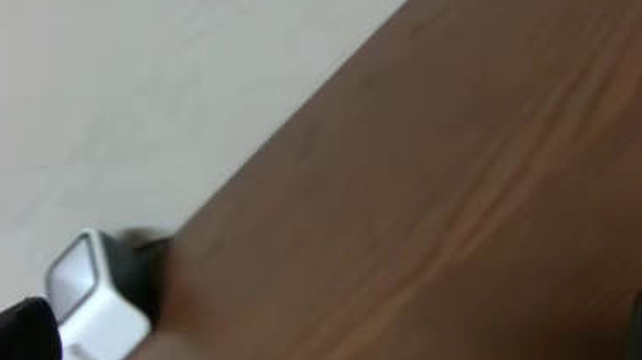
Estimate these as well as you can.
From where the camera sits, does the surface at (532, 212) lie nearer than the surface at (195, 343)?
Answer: Yep
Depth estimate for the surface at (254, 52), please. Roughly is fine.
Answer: 0.58 m
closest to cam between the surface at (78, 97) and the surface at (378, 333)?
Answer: The surface at (378, 333)
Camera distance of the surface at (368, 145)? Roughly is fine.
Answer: 0.47 m
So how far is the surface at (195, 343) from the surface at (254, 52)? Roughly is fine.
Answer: 0.29 m
